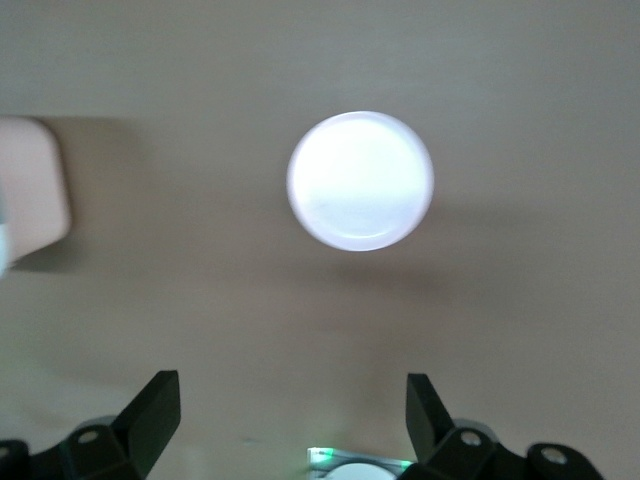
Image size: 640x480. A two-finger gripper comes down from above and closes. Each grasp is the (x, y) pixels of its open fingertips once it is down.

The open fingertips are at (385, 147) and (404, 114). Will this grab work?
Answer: Yes

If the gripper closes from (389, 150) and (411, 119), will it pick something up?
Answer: Yes

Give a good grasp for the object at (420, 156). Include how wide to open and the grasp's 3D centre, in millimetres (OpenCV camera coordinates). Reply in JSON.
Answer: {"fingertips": [[372, 227], [377, 251]], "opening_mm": 36, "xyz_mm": [74, -3, 544]}

